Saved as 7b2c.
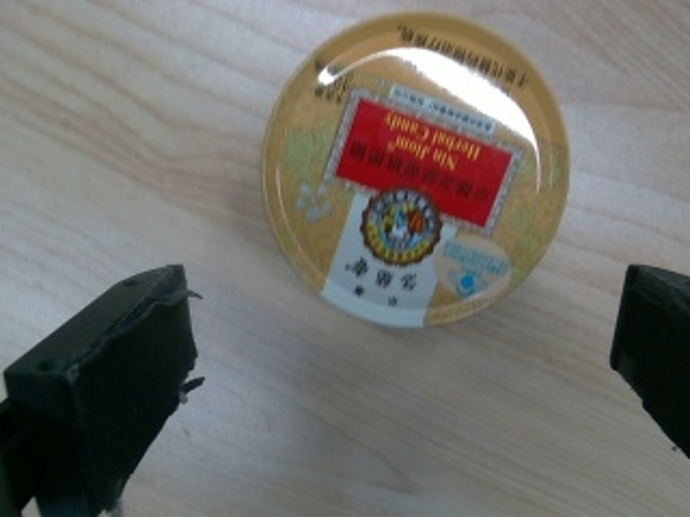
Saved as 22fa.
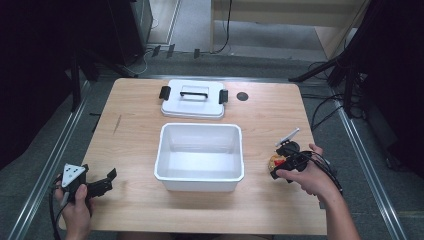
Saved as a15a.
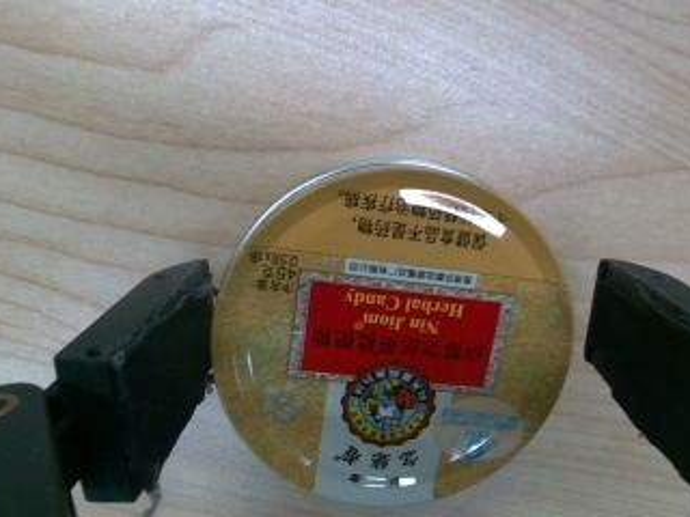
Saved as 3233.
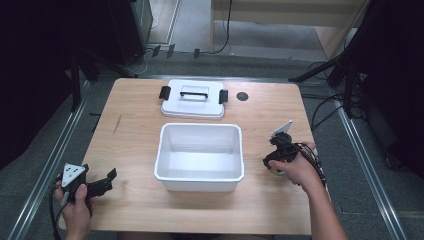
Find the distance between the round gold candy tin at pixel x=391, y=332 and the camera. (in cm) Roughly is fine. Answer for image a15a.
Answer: Roughly 9 cm.
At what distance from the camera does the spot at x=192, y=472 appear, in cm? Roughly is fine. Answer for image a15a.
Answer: Roughly 12 cm.
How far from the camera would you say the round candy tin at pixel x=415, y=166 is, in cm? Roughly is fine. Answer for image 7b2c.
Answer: Roughly 10 cm.
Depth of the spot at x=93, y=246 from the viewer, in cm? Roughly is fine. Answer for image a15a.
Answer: Roughly 10 cm.
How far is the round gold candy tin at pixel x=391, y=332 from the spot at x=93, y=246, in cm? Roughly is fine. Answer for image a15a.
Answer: Roughly 7 cm.
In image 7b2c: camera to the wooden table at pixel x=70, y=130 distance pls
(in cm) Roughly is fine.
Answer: Roughly 12 cm.
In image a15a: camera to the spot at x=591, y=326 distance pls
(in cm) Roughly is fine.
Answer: Roughly 9 cm.
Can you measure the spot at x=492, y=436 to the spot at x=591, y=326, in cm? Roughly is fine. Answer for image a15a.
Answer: Roughly 3 cm.
